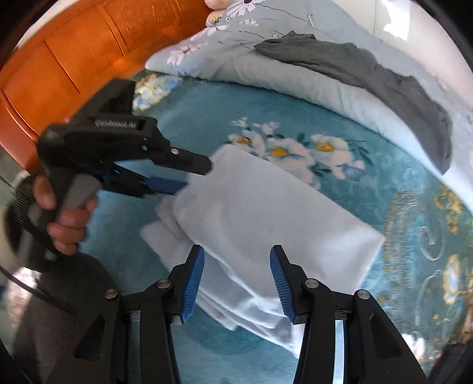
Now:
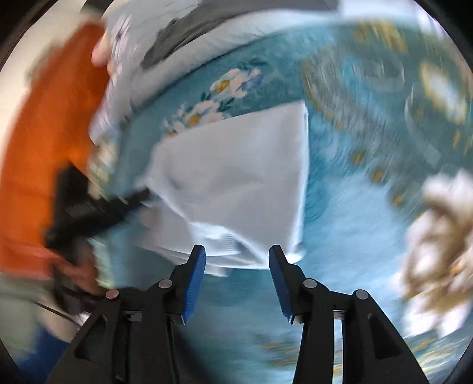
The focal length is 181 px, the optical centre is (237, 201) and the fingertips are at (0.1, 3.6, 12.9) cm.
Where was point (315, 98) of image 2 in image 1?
[387, 235]
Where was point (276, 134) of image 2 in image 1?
[353, 248]
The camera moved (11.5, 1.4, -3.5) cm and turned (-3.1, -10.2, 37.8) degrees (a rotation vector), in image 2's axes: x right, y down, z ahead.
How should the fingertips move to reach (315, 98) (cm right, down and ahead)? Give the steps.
In image 1: (387, 235)
Lens distortion: too large to triangulate
Depth by eye ≈ 16.9 cm
Right of the camera ≈ 9.0 cm
Down from the camera ≈ -11.8 cm
From the fingertips = (right, down, depth) − fingertips = (9.0, -11.8, 16.9) − (0.1, 3.6, 12.9) = (8.9, -15.4, 4.0) cm
Between the fingers? no
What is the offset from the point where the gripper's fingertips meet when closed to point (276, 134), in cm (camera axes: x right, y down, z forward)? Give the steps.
In image 1: (353, 248)
Lens distortion: too large to triangulate
Depth by eye ≈ 16.9 cm
Right of the camera ≈ 3.9 cm
Down from the camera ≈ -6.6 cm
From the fingertips = (right, down, depth) − fingertips = (3.9, -6.6, 16.9) − (0.1, 3.6, 12.9) = (3.8, -10.2, 4.0) cm
Between the fingers? no
